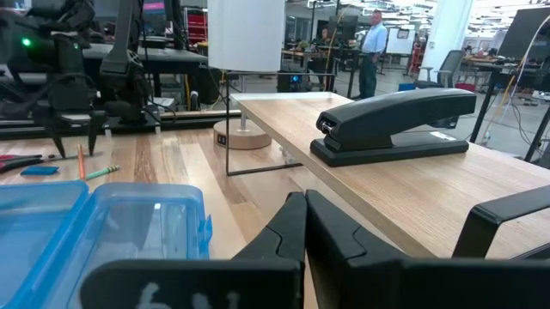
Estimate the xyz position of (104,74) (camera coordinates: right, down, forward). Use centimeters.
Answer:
(-37.4, -17.9, 60.0)

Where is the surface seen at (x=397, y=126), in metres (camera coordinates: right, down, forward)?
(0.100, -0.025, 0.230)

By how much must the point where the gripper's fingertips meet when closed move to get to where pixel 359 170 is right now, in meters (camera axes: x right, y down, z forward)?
(0.052, -0.008, 0.102)

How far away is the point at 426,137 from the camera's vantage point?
0.879 feet

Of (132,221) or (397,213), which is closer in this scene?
(397,213)

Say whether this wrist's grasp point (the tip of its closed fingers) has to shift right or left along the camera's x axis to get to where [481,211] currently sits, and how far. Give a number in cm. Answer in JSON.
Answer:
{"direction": "right", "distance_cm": 7.1}

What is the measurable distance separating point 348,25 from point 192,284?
385.7 centimetres

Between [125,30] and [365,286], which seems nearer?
[365,286]

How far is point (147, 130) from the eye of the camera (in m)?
0.681

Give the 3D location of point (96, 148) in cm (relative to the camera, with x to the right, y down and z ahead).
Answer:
(-37.6, -1.8, 57.7)

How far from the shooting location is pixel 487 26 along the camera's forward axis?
10.458 feet

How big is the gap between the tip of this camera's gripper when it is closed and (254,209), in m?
0.314

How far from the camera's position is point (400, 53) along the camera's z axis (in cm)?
373.9

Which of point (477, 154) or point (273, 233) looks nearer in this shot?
point (273, 233)

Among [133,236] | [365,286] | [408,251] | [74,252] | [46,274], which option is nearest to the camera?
[365,286]

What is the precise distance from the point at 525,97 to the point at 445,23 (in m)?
1.254

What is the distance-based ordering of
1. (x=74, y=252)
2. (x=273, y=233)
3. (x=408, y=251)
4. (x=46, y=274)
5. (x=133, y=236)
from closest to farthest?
1. (x=273, y=233)
2. (x=408, y=251)
3. (x=46, y=274)
4. (x=74, y=252)
5. (x=133, y=236)

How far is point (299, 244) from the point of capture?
2.58 inches

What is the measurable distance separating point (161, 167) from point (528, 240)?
0.507 metres

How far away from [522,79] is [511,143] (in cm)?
68.5

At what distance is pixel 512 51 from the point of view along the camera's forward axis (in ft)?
7.510

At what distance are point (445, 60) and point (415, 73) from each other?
1.355ft

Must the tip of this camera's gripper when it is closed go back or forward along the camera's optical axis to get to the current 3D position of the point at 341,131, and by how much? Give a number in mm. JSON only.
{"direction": "forward", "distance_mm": 100}

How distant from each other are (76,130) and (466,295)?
2.530 ft

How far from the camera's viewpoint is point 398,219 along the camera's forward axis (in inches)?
6.19

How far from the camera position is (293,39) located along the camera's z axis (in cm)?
369.6

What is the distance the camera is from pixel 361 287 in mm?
51
